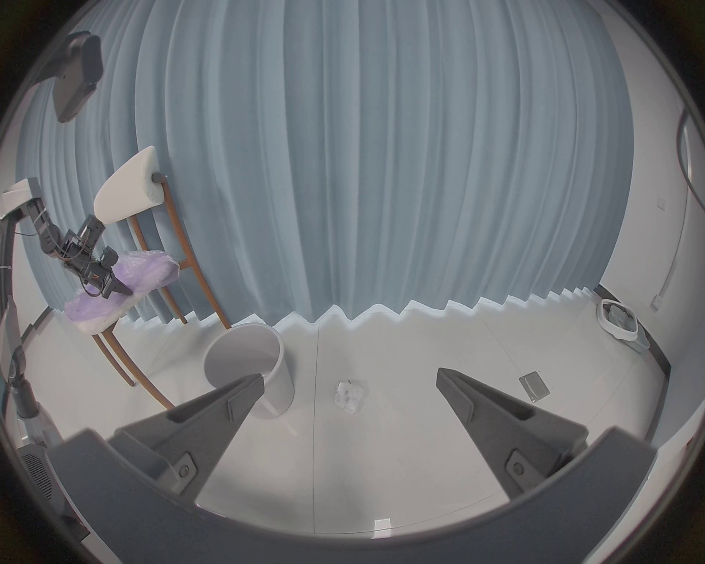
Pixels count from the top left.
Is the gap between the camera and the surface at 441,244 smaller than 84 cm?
yep

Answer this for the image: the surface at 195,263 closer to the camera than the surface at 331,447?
nope

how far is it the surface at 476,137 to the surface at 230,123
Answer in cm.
roughly 73.6 cm

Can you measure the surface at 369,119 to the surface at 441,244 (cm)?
roughly 48.1 cm

